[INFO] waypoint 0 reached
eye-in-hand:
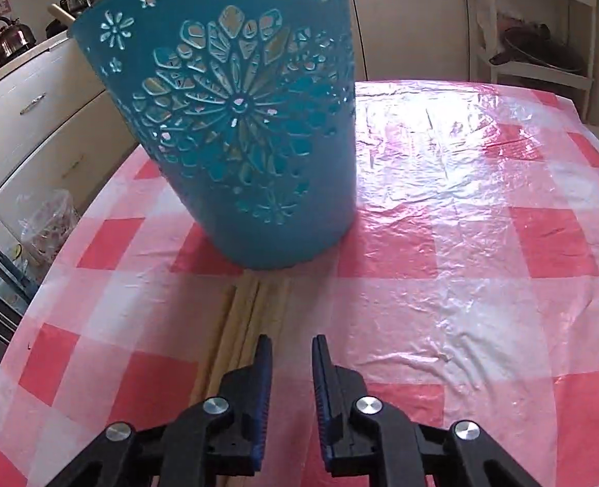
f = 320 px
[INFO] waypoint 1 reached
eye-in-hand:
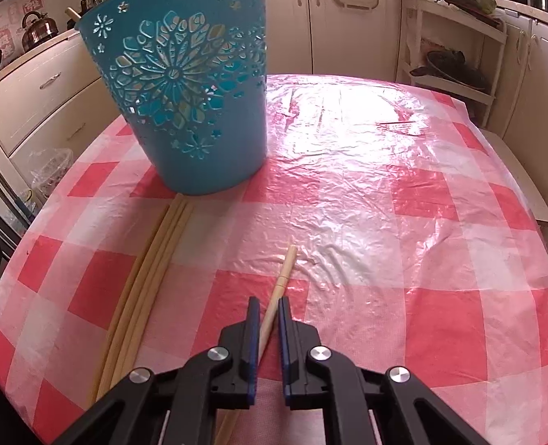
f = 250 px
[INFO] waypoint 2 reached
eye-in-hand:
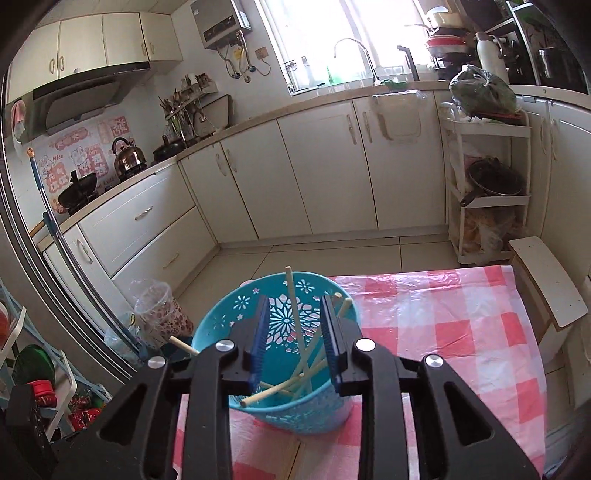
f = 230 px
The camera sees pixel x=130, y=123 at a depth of 130.9 centimetres.
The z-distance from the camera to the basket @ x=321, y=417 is 14.1 centimetres.
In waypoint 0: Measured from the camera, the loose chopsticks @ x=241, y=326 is 15.9 centimetres away.
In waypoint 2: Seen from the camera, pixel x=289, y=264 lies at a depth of 125.7 centimetres.
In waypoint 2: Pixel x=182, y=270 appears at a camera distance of 131.3 centimetres.
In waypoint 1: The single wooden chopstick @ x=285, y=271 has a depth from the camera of 14.2 centimetres.
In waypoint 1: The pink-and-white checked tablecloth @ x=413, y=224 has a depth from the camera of 15.4 centimetres.
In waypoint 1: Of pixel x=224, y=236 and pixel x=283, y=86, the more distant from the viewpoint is pixel x=283, y=86.
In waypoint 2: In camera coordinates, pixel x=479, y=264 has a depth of 74.2 centimetres.
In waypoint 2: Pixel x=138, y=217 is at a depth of 102.7 centimetres.
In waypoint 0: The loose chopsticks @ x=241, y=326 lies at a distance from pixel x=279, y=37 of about 13.3 centimetres.
